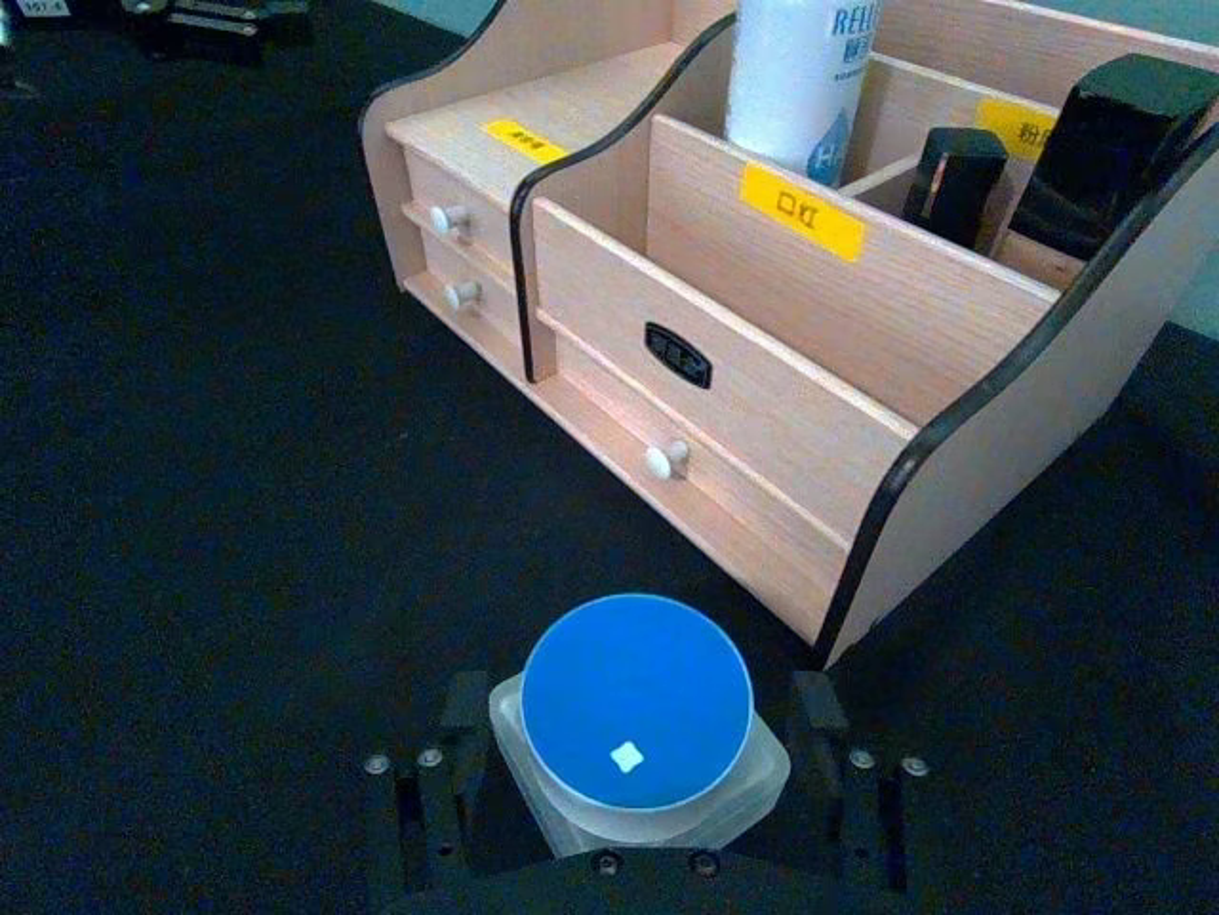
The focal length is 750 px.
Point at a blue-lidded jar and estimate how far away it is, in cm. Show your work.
Location: (637, 702)
Endpoints: (520, 790), (750, 680)
Span in pixels = sqrt((750 - 520)^2 + (790 - 680)^2) = 255 px
Physical span ≈ 6.2 cm
Distance from the camera = focal length * physical span / span in pixels = 750 * 6.2 / 255 = 18.2 cm
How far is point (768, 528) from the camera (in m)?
0.252
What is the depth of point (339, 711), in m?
0.228
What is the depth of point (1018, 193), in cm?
24.4
